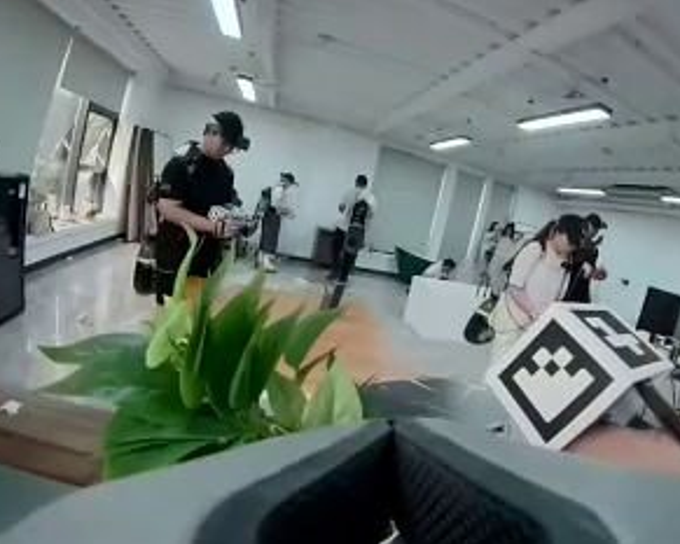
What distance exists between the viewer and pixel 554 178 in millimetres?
4683

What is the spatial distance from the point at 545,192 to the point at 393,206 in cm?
246.8

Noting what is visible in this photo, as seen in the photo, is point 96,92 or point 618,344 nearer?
point 618,344

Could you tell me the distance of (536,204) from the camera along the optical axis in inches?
194.73

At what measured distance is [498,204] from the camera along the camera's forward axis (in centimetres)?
522.2

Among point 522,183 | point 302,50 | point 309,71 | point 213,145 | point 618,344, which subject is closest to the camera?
point 618,344

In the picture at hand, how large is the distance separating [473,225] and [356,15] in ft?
11.464

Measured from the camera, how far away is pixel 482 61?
265.5cm

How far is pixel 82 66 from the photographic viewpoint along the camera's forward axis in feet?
11.060

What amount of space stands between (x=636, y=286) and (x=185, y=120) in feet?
25.185

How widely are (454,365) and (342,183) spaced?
3.243 metres

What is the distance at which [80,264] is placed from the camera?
12.715ft

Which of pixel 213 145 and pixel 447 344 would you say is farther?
pixel 447 344

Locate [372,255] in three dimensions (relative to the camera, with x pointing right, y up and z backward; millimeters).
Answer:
(503, 254, -5445)

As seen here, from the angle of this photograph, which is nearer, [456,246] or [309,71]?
[309,71]

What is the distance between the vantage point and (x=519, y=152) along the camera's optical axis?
4.636m

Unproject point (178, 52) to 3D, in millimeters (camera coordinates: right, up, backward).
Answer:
(-2363, 3047, -4343)

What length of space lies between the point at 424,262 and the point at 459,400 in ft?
15.532

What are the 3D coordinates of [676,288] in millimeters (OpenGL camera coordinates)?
(4788, -309, -3729)

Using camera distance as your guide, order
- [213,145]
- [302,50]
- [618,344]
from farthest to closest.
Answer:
1. [302,50]
2. [213,145]
3. [618,344]

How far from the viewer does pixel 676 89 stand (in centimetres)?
189.2

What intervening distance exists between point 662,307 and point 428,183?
3.612 m

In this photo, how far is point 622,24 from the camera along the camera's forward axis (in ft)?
4.997
